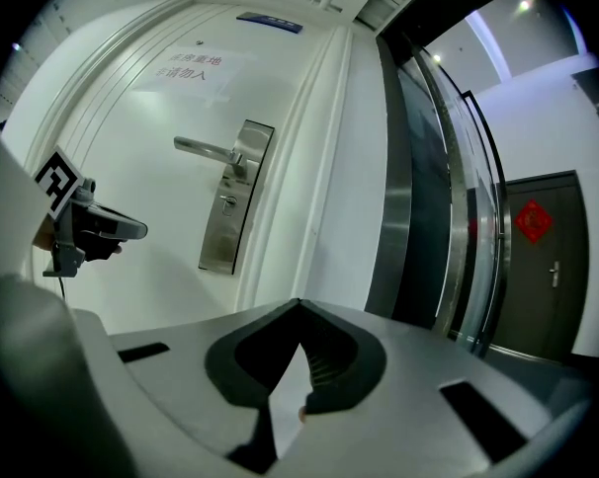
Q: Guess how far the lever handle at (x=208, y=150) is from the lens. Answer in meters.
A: 0.197
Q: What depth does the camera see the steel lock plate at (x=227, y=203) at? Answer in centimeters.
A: 26.2
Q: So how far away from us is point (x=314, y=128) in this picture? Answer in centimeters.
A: 27.1
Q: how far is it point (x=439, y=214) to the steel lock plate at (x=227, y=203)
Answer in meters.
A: 0.478
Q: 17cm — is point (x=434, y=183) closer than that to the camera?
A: nope
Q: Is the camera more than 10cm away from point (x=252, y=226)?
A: yep
